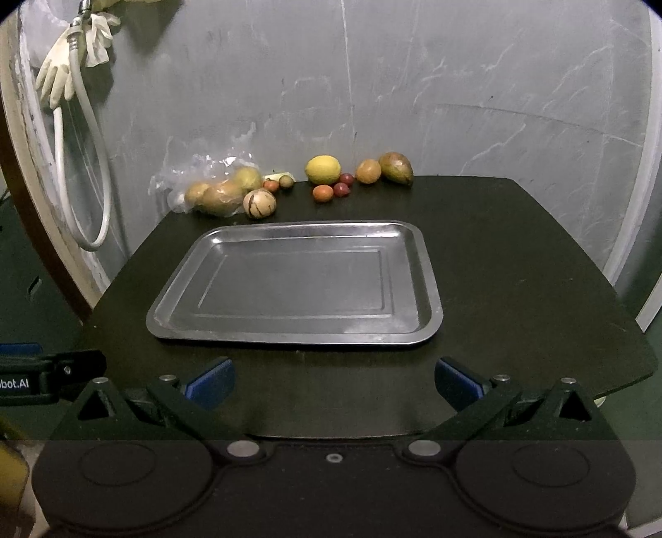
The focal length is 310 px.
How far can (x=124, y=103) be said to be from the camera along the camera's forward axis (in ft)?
1.458

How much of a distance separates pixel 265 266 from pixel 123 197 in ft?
1.697

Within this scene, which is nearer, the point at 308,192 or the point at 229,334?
the point at 229,334

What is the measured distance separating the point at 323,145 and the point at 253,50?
0.228 m

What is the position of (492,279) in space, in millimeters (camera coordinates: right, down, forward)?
(183, -6, 336)

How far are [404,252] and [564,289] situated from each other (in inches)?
8.58

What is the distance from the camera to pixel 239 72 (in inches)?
17.17

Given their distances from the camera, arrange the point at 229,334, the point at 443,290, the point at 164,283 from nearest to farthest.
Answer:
1. the point at 229,334
2. the point at 443,290
3. the point at 164,283

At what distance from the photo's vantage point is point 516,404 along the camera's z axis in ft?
0.250

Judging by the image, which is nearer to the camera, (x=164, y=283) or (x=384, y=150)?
(x=164, y=283)

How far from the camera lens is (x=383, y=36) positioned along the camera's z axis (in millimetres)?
390

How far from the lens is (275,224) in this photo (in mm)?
424

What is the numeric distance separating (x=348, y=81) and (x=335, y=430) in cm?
51.9

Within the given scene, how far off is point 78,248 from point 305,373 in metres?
0.665

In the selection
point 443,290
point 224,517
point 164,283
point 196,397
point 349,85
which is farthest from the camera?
point 349,85

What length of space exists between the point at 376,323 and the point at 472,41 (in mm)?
508

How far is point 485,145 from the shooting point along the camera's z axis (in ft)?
1.658

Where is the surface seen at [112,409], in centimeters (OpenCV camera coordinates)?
(-6.3, 3.4, 6.4)

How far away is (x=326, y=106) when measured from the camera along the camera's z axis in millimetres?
484

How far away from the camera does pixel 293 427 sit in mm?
227

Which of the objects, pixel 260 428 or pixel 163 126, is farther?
pixel 163 126

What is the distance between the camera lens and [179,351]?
287mm

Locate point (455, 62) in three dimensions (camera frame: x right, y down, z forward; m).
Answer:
(0.204, -0.389, 0.408)
